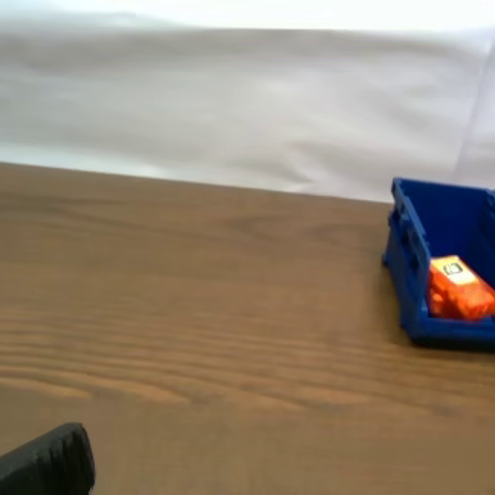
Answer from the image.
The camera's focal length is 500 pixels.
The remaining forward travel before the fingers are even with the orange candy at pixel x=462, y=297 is 27.4 cm.
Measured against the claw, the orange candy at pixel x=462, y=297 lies right.
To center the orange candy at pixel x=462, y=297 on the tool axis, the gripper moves 9.2 cm to the right and 11.3 cm down.
